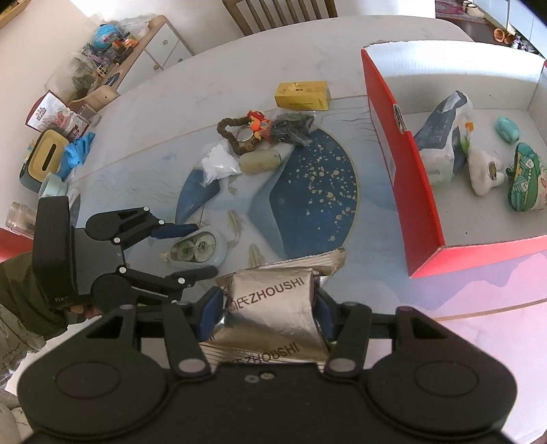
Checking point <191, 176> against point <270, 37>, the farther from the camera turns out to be point <270, 37>.
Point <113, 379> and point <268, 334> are 0.08 m apart.
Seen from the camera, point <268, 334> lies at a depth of 0.11 m.
